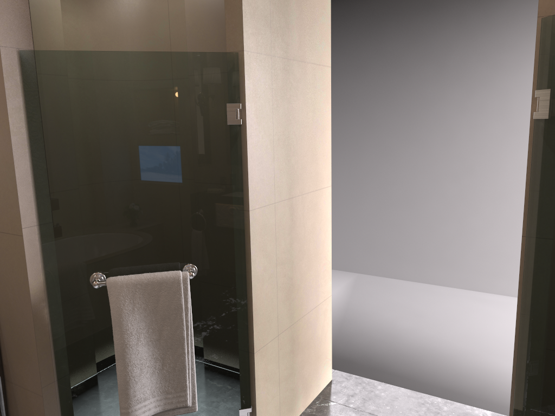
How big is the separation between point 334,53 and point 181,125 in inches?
72.6

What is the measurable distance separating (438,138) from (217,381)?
314 cm

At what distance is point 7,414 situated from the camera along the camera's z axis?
201 centimetres

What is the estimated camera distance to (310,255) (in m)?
2.49

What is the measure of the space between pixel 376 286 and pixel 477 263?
898mm

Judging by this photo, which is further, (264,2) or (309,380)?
(309,380)

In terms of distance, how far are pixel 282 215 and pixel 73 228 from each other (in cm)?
300

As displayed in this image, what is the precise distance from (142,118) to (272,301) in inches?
140

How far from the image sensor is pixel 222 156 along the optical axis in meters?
5.29

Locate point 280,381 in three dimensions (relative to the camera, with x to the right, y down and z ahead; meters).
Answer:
(0.01, 0.84, 2.31)

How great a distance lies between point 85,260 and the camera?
4.52m

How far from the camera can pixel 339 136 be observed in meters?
4.68

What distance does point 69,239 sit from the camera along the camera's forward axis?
445cm

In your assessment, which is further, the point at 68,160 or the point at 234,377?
the point at 234,377

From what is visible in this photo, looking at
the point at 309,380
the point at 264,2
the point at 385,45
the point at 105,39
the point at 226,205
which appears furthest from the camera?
the point at 226,205

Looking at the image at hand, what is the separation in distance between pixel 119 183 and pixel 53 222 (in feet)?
2.62

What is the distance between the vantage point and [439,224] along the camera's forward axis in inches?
170

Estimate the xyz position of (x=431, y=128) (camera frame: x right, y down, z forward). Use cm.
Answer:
(135, -70, 421)

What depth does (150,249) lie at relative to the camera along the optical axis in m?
5.00

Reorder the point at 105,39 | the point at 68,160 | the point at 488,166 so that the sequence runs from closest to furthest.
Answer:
the point at 105,39
the point at 488,166
the point at 68,160

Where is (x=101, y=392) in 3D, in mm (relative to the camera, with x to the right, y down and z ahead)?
(-1567, 1644, 4269)

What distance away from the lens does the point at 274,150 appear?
2112 millimetres
